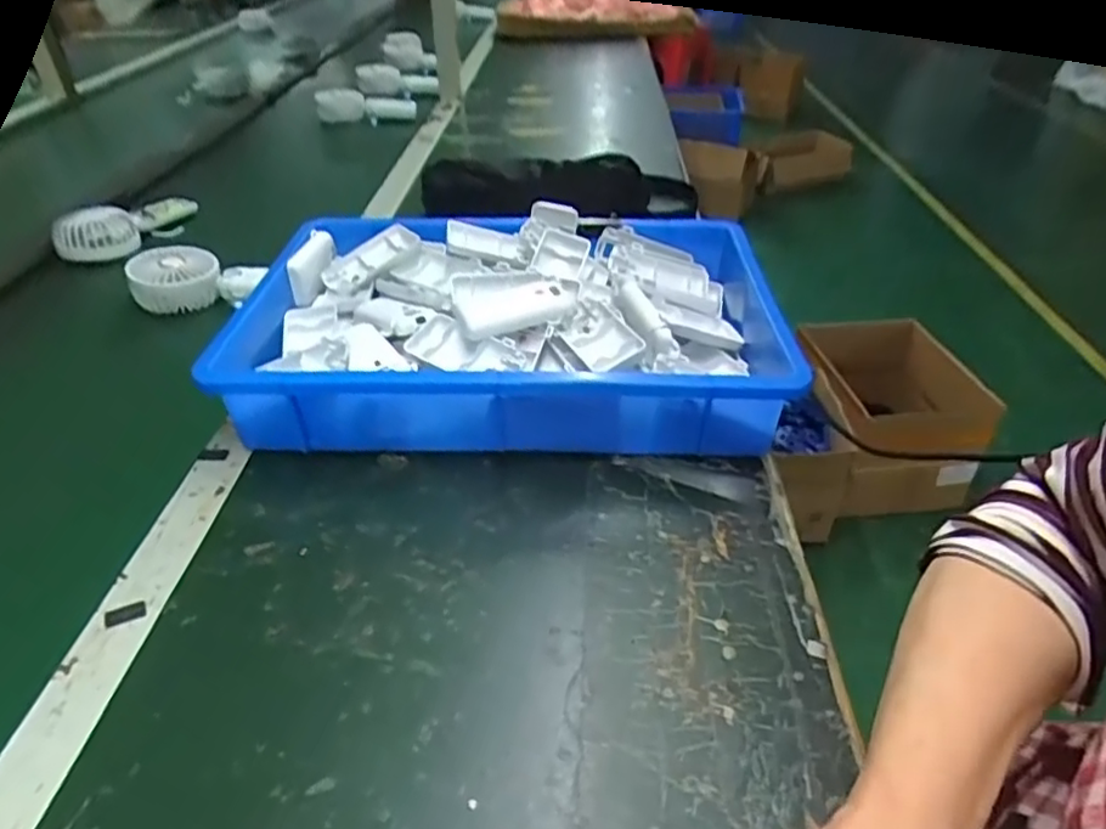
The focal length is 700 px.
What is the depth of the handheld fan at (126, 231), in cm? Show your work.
Edge pixels: (51, 229), (197, 212)
Actual size ≈ 18.4 cm
Size in pixels = √((197 - 51)² + (229 - 212)²) = 147 px
Depth = focal length × actual size / size in pixels = 700 × 18.4 / 147 = 87.6 cm
